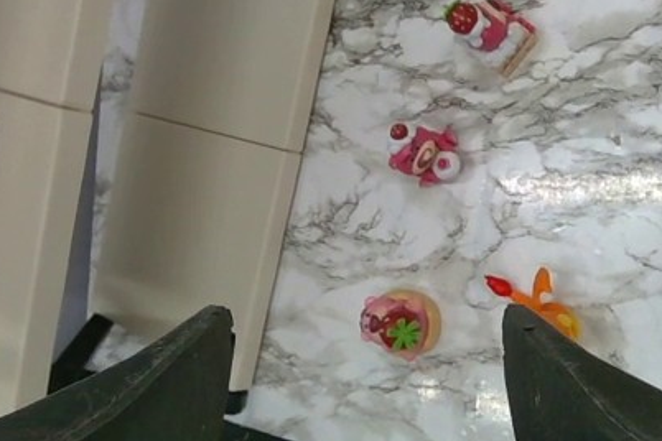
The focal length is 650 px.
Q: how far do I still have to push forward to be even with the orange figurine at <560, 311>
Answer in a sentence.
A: Looking down the gripper's axis, the fingertips are behind the orange figurine at <560, 311> by 15.8 centimetres.
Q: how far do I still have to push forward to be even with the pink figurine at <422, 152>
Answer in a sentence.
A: Looking down the gripper's axis, the fingertips are behind the pink figurine at <422, 152> by 27.3 centimetres.
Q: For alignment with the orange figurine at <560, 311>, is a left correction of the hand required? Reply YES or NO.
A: NO
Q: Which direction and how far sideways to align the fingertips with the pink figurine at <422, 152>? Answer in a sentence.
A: The side offset from the fingertips to the pink figurine at <422, 152> works out to 3.1 centimetres to the right.
